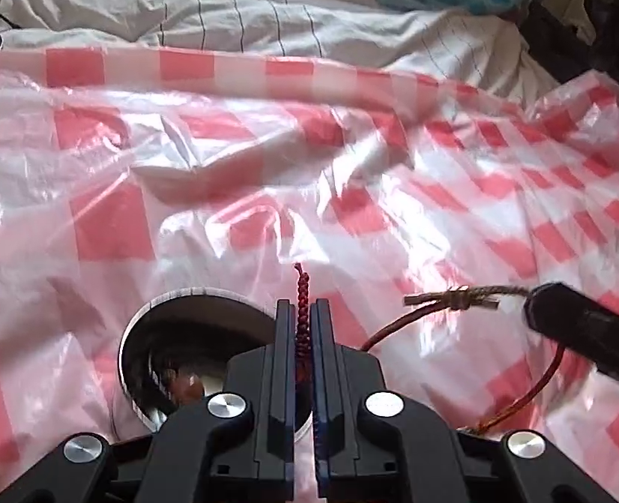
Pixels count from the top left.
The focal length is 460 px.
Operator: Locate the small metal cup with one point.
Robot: column 189, row 309
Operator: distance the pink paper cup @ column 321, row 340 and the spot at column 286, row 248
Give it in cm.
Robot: Not visible.
